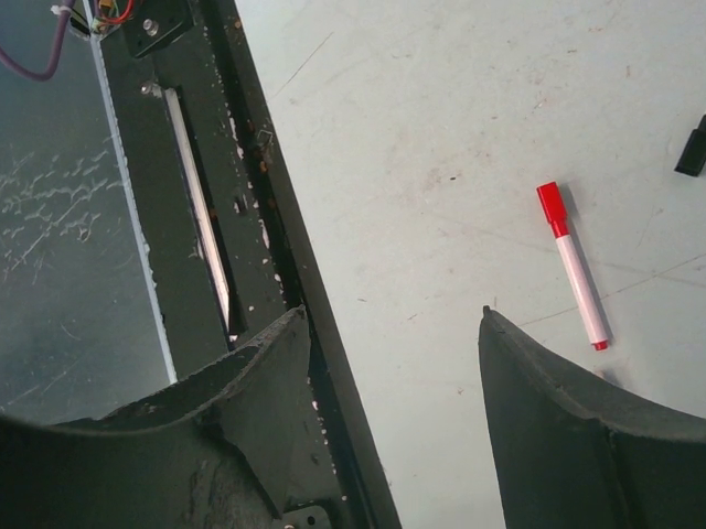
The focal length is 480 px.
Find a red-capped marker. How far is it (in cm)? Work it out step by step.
Position in the image: (554, 208)
Edge pixels: (546, 184), (601, 349)
Apparent size = √((601 - 546)² + (349 - 184)²) = 174 px
True size ≈ 10.4 cm
Depth = focal length × true size / apparent size = 480 × 10.4 / 174 = 28.7 cm
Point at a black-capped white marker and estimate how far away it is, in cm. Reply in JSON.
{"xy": [704, 137], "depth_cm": 26.4}
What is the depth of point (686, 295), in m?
0.271
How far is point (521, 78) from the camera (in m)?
0.315
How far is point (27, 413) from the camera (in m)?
0.452
